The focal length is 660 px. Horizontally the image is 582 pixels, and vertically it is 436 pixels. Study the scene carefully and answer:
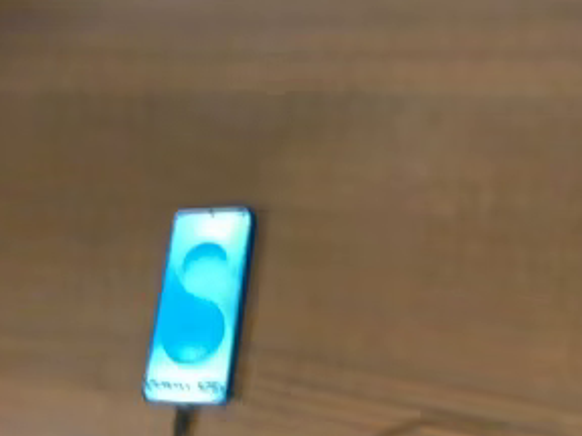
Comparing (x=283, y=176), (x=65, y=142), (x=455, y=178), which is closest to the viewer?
(x=455, y=178)

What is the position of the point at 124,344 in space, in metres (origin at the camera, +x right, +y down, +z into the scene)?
(-0.133, 0.104, 0.564)

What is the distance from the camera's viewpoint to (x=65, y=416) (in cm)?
56.0

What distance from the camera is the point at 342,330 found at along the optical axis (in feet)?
1.61

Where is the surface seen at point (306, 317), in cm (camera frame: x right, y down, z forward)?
(1.3, 7.7, 50.8)

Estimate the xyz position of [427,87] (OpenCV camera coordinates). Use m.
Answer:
(0.114, -0.109, 0.544)

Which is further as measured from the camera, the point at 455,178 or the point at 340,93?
the point at 340,93

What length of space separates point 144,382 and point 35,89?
1.126 feet

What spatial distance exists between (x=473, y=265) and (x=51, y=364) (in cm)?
36.2

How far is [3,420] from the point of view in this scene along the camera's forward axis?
58.2 cm

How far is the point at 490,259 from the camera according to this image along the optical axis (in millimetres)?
466

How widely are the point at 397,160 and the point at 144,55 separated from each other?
11.54 inches

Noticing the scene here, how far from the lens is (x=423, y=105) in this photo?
53.9 cm

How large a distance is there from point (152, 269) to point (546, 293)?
1.070ft

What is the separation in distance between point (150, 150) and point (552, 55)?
1.190 feet

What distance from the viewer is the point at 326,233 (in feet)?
1.74

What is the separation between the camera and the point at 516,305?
445 mm

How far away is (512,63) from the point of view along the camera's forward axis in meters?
0.52

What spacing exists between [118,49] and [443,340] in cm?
44.4

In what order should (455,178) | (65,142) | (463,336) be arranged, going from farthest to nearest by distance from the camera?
(65,142)
(455,178)
(463,336)

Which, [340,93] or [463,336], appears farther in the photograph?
[340,93]

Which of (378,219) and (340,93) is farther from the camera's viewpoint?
(340,93)

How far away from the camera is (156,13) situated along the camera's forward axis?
700 millimetres
